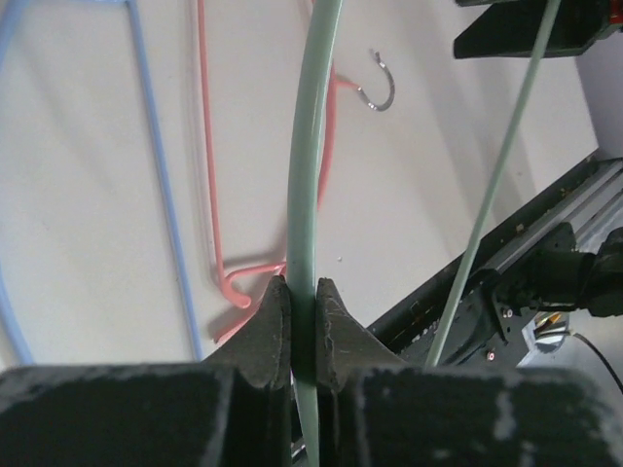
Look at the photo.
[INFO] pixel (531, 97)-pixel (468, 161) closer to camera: Pixel (468, 161).
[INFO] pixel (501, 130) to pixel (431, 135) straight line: 13 centimetres.
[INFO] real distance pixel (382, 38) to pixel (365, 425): 44 centimetres.
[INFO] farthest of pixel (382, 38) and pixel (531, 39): Pixel (382, 38).
